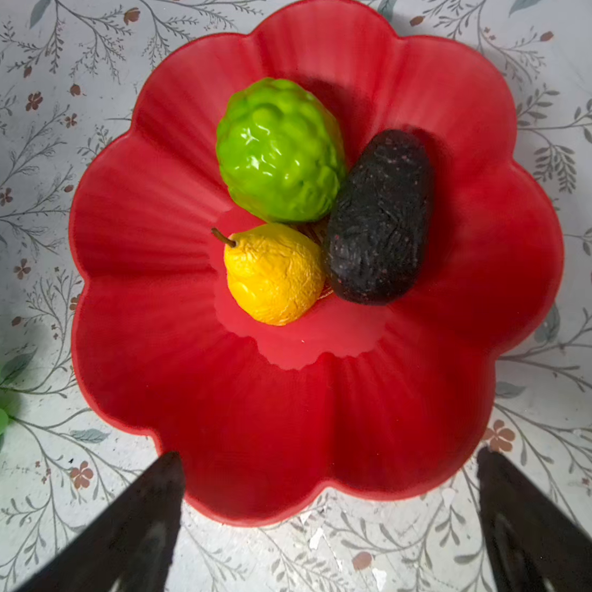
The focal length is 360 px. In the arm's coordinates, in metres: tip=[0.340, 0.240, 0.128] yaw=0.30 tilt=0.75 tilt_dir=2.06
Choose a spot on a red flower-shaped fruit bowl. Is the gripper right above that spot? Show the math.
Red flower-shaped fruit bowl: pixel (346, 400)
Where the gripper would land: (360, 426)
Error right in the image ~ -0.008 m
Error up in the image ~ 0.010 m
Image right, in the arm's axes = (cos(yaw), sin(yaw)) = (cos(0.30), sin(0.30)) = (0.955, 0.296)
Image up, in the arm's axes = (-sin(yaw), cos(yaw)) = (-0.296, 0.955)
Move = error right * image right + error up * image up = -0.008 * (0.955, 0.296) + 0.010 * (-0.296, 0.955) = (-0.011, 0.007) m
Goal = tip + move = (0.340, 0.240) + (-0.011, 0.007) = (0.329, 0.247) m
Length of the move = sqrt((-0.011)**2 + 0.007**2) = 0.013 m
Lined up (within 0.02 m)? 0.013 < 0.02, so yes
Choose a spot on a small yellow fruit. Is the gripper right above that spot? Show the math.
Small yellow fruit: pixel (271, 257)
Where the gripper would land: (360, 426)
Error right in the image ~ -0.039 m
Error up in the image ~ 0.075 m
Image right, in the arm's axes = (cos(yaw), sin(yaw)) = (cos(0.30), sin(0.30)) = (0.955, 0.296)
Image up, in the arm's axes = (-sin(yaw), cos(yaw)) = (-0.296, 0.955)
Move = error right * image right + error up * image up = -0.039 * (0.955, 0.296) + 0.075 * (-0.296, 0.955) = (-0.059, 0.060) m
Goal = tip + move = (0.340, 0.240) + (-0.059, 0.060) = (0.281, 0.300) m
Length of the move = sqrt((-0.059)**2 + 0.060**2) = 0.084 m
Lined up (within 0.02 m)? 0.084 >= 0.02, so no
